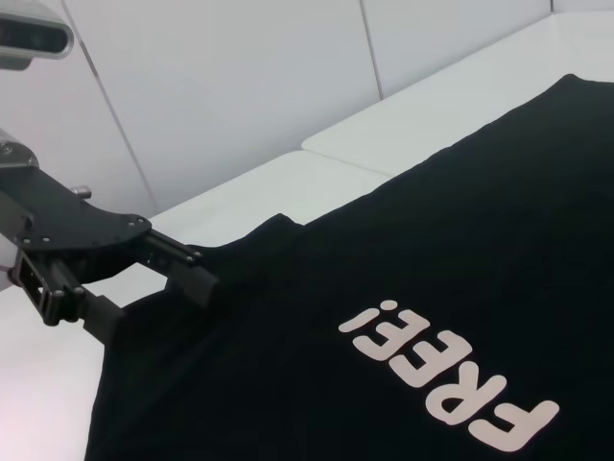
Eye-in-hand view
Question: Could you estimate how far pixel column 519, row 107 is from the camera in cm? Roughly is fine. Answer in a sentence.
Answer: Pixel column 519, row 107 appears at a camera distance of 73 cm.

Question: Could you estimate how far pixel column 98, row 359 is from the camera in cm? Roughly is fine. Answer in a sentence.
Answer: Pixel column 98, row 359 appears at a camera distance of 51 cm.

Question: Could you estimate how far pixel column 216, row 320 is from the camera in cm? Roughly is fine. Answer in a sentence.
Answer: Pixel column 216, row 320 appears at a camera distance of 50 cm.

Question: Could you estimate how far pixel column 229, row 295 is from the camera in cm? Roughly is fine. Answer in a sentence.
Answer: Pixel column 229, row 295 appears at a camera distance of 53 cm.

